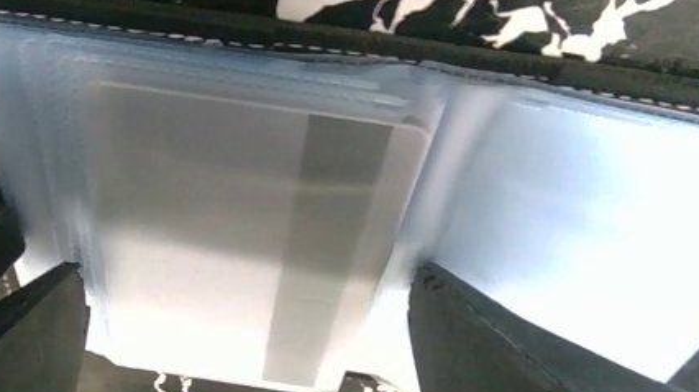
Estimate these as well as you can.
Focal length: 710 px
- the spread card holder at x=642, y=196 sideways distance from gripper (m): 0.068 to the right
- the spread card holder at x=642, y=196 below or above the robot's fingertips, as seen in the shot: above
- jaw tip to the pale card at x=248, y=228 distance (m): 0.017
